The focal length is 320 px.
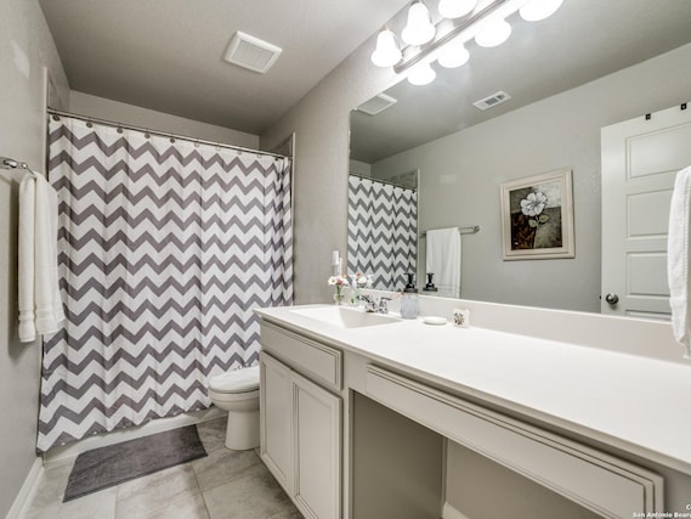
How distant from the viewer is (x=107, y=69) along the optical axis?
84.6 inches

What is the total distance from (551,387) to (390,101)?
60.3 inches

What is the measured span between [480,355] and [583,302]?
1.43 feet

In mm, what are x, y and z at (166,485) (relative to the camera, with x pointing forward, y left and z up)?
(1598, 894, -1132)

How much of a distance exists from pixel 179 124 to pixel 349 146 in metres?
1.82

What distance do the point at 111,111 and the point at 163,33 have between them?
3.69ft

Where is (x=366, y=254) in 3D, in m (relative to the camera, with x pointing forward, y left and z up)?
(1.88, -0.12, 0.03)

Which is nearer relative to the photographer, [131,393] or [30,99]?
[30,99]

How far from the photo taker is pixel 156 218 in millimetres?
2096

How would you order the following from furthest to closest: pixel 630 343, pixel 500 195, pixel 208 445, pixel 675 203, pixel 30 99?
1. pixel 208 445
2. pixel 30 99
3. pixel 500 195
4. pixel 630 343
5. pixel 675 203

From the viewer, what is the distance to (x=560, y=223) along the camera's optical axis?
1079 mm

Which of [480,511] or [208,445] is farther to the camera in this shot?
[208,445]

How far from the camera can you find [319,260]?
2213 millimetres

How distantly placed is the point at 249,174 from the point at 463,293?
180cm

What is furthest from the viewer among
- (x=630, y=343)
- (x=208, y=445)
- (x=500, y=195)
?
(x=208, y=445)

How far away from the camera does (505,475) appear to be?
46.2 inches

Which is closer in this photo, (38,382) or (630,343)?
(630,343)

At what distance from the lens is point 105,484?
5.26ft

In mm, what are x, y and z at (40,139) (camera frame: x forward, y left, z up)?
(1708, 1625, 641)

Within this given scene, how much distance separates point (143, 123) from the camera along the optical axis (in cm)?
269

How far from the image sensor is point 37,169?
5.45ft

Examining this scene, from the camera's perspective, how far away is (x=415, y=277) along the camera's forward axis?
159cm

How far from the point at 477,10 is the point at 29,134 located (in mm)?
2089
